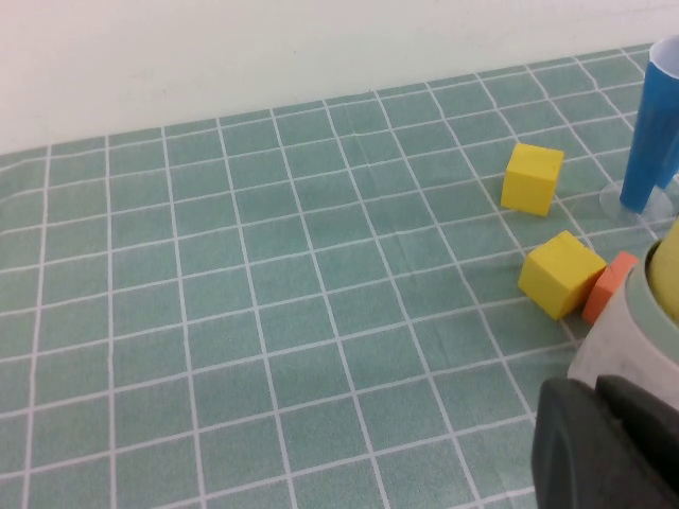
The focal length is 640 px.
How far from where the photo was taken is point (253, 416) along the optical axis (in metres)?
0.398

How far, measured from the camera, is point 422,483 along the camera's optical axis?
36.6cm

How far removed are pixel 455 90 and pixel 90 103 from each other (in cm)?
33.3

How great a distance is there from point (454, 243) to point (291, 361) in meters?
0.155

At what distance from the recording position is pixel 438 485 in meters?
0.364

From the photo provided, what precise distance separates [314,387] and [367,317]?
0.064 metres

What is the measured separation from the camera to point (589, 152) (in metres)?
0.549

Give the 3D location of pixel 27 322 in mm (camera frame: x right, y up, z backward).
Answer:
(-220, -43, -453)

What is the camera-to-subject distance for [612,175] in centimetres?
52.8

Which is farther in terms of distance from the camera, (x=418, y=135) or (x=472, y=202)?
(x=418, y=135)

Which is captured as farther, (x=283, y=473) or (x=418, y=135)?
(x=418, y=135)

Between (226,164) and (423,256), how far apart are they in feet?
0.648

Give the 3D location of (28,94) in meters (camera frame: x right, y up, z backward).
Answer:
(-0.267, 0.142, -0.552)

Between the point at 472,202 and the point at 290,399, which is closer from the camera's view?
the point at 290,399

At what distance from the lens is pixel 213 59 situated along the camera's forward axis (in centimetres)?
56.8

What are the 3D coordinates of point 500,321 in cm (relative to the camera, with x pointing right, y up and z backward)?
(10.6, -4.0, -43.5)

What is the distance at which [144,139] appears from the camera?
589 mm

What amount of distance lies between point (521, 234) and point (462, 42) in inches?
8.89

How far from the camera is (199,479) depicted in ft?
1.222

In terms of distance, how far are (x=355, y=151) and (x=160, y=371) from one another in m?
0.256

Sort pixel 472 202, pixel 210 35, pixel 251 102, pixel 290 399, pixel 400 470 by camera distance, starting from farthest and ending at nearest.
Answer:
pixel 251 102 → pixel 210 35 → pixel 472 202 → pixel 290 399 → pixel 400 470

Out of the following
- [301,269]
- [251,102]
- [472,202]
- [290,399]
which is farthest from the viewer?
[251,102]

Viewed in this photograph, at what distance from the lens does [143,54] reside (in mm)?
550
